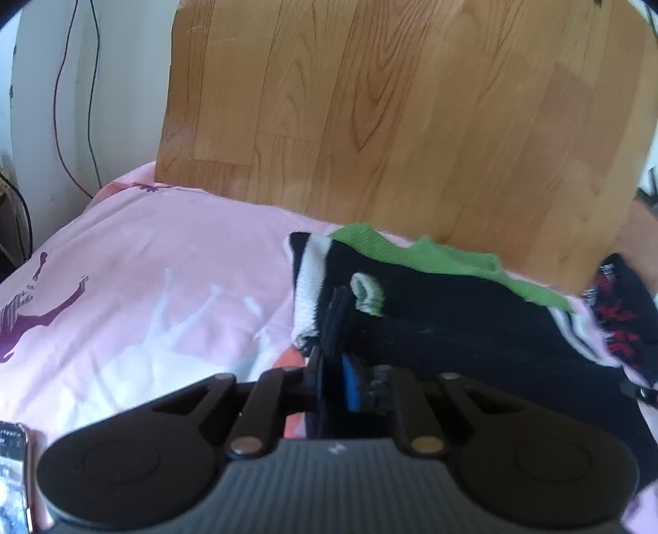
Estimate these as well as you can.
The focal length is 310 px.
Depth to the surface at (150, 309), please. In metres, please. Reply in plain English.

From where the picture was taken, the surface at (150, 309) is about 0.224 m away.

Tell me the distance from the camera to the surface at (170, 152). In metres, please. Reply in plain English.

The estimated depth of the surface at (170, 152) from the camera is 0.384 m.

How far back is the surface at (402, 163) relative to the surface at (182, 246), as seen by the camera? In metres, please. Reply in plain English.

Measured from the camera, the surface at (402, 163) sits behind the surface at (182, 246) by 0.086 m.

Which lies at the greater depth: the surface at (401, 121) or the surface at (210, 384)? Reply in plain English.

Checking the surface at (401, 121) against the surface at (210, 384), the farther from the camera turns out to be the surface at (401, 121).

What's the depth of the surface at (177, 235) in this frame? In metres, please. Reply in plain English.

Measured from the camera, the surface at (177, 235) is 0.309 m away.

